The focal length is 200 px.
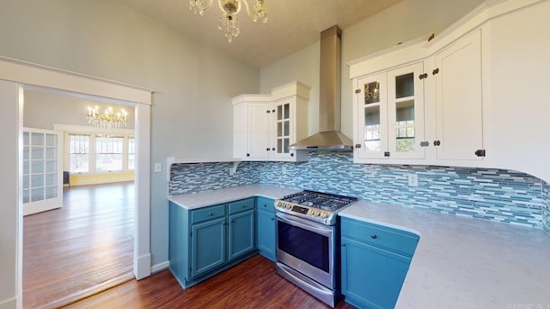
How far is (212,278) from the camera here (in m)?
2.33

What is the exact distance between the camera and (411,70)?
180 centimetres

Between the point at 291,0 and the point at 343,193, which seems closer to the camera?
the point at 291,0

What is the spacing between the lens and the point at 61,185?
16.8 ft

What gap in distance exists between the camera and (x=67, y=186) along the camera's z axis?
7493mm

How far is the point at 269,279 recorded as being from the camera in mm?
2314

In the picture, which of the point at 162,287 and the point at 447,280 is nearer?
the point at 447,280

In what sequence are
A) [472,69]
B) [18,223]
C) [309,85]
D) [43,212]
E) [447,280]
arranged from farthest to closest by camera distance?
[43,212], [309,85], [18,223], [472,69], [447,280]

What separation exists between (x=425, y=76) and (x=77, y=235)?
5430 mm

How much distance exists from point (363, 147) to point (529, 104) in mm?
1118

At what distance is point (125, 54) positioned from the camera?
2199 mm

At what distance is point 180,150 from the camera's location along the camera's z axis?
2.65 m

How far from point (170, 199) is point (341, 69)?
2.74m

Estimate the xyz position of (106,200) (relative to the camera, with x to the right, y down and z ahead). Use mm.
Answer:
(-4931, 1344, 5809)

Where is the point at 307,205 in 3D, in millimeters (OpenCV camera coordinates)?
(341, 546, 2121)

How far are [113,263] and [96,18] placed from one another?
2.89 meters

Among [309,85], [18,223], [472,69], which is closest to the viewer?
[472,69]

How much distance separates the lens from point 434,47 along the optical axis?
1.64m

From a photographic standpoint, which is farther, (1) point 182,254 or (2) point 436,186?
(1) point 182,254

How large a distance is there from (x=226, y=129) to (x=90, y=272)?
246cm

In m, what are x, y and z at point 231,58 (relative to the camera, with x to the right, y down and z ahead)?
(-0.71, -1.57, 3.21)

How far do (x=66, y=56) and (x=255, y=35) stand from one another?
2003mm

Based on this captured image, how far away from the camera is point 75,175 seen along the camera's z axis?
7.87m
